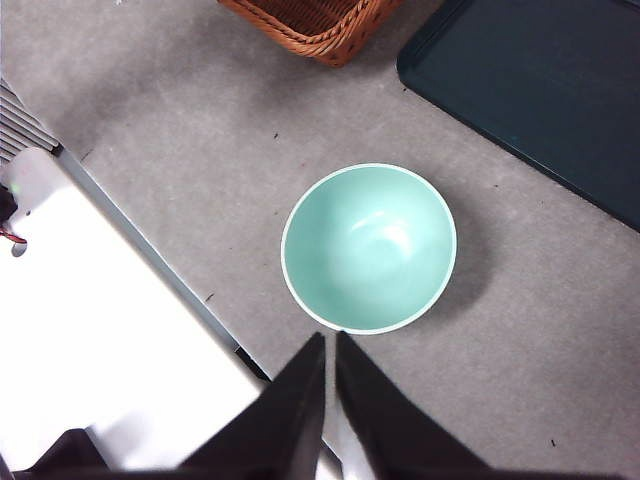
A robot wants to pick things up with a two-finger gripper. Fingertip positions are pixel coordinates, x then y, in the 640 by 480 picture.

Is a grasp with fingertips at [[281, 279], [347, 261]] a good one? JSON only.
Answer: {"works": true}

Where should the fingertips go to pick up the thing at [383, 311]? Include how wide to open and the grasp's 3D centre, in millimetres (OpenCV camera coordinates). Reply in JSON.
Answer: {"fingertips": [[288, 302], [353, 262]], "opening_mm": 55, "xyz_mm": [-5, 32, 326]}

